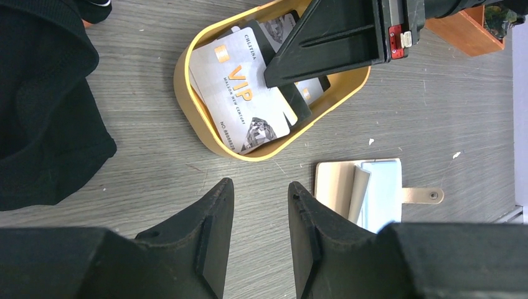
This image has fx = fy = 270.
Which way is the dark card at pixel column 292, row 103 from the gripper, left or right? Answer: right
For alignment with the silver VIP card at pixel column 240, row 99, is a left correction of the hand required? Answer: Yes
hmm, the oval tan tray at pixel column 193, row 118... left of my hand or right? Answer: left
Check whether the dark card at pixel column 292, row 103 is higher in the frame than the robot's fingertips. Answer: Yes
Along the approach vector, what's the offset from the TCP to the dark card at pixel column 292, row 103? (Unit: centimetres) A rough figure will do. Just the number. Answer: 8
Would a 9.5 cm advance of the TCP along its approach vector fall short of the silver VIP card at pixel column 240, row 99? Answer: No
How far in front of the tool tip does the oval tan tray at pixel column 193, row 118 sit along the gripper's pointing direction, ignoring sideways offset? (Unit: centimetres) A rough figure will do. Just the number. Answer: 6
